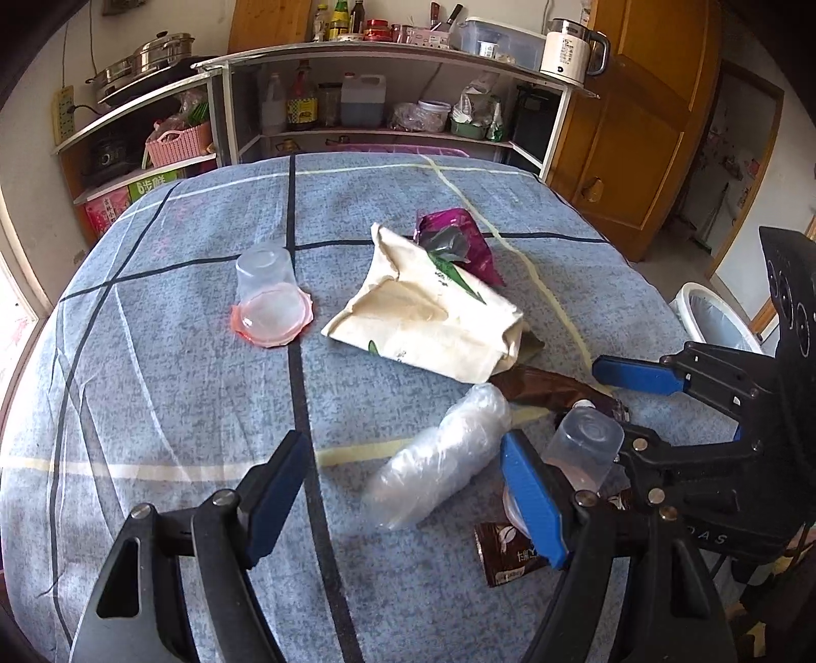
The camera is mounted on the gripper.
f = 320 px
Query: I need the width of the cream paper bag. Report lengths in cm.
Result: To fit around the cream paper bag, the fingers should spread 4.9 cm.
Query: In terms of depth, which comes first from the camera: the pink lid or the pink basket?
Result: Measured from the camera, the closer of the pink lid and the pink basket is the pink lid.
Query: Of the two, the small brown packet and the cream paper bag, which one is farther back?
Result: Ranking the small brown packet and the cream paper bag by depth, the farther comes out as the cream paper bag.
